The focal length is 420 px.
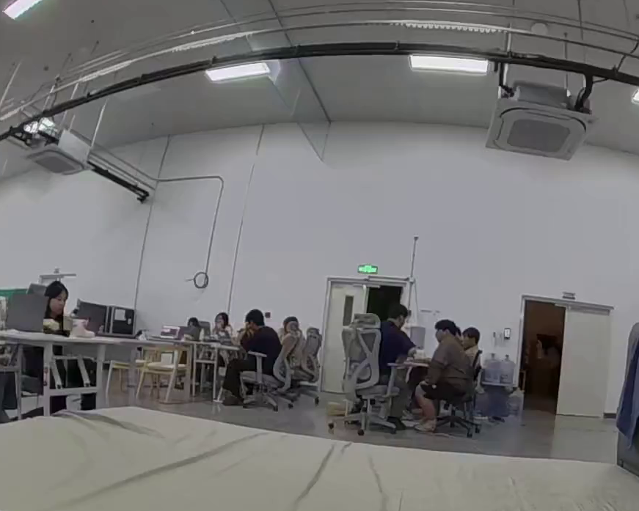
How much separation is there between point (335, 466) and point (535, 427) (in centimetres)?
501.5

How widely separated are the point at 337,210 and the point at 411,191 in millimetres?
1410

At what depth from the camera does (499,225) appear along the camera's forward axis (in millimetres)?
7038

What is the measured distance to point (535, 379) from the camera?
21.142 ft

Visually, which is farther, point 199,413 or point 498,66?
point 199,413

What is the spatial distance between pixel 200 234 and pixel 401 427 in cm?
619.3

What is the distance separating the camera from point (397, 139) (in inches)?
315.89

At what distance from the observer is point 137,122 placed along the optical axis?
9071 mm

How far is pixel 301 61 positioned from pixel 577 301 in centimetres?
632.4

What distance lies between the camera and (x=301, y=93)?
704.2 centimetres

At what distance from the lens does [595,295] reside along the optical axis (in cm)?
622.3

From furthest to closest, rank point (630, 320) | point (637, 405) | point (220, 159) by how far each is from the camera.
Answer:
1. point (220, 159)
2. point (630, 320)
3. point (637, 405)

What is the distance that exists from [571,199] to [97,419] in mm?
7825

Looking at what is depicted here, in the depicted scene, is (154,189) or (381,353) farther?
(154,189)

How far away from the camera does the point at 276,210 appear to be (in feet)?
27.416

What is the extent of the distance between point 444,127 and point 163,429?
7.789 meters

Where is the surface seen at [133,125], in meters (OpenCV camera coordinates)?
(-4.402, -3.126, 9.169)

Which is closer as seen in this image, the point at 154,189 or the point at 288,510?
the point at 288,510

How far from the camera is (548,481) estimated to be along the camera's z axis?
85.6 centimetres

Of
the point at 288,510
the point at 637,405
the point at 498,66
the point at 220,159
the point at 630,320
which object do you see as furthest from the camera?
the point at 220,159

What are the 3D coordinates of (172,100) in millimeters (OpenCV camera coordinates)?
(-3095, -3214, 8147)

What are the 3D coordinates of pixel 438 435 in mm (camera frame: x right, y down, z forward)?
(1203, 1876, 3953)

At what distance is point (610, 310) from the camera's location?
19.940 ft
